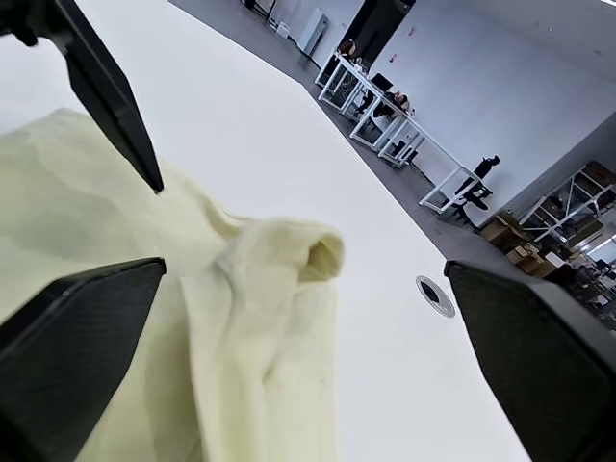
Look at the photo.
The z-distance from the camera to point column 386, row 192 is 54 centimeters.
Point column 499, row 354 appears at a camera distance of 7 centimeters.
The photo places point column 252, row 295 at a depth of 14 centimeters.
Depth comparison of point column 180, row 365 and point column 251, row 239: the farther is point column 251, row 239.
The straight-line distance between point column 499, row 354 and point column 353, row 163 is 50 centimeters.
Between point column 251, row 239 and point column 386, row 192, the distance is 43 centimeters.
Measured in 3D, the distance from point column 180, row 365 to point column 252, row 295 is 4 centimeters.
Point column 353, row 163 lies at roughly 54 centimeters from the camera.
